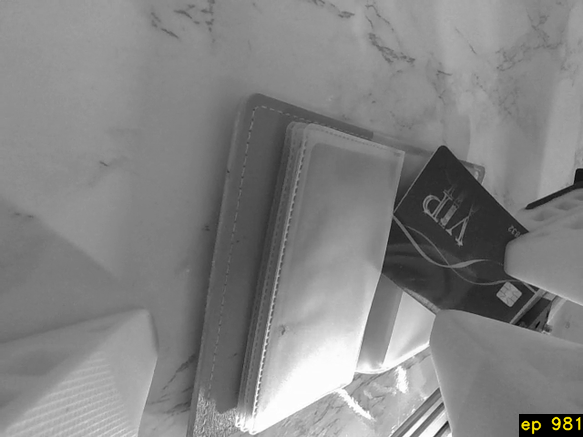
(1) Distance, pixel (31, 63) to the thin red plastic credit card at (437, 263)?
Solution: The real-world distance between pixel (31, 63) and the thin red plastic credit card at (437, 263) is approximately 14.1 cm.
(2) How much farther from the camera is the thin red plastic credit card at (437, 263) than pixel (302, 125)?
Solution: Compared with pixel (302, 125), the thin red plastic credit card at (437, 263) is farther from the lens by 4.6 cm.
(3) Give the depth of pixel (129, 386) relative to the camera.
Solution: The camera sees pixel (129, 386) at a depth of 8.1 cm.
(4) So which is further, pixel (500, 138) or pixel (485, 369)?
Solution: Of pixel (500, 138) and pixel (485, 369), the one farther from the camera is pixel (500, 138).
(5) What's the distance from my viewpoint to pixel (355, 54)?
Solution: From the viewpoint of this photo, pixel (355, 54) is 11.8 cm away.
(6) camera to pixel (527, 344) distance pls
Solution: From the lens, pixel (527, 344) is about 7.1 cm away.
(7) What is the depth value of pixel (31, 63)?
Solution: In this image, the depth of pixel (31, 63) is roughly 6.5 cm.
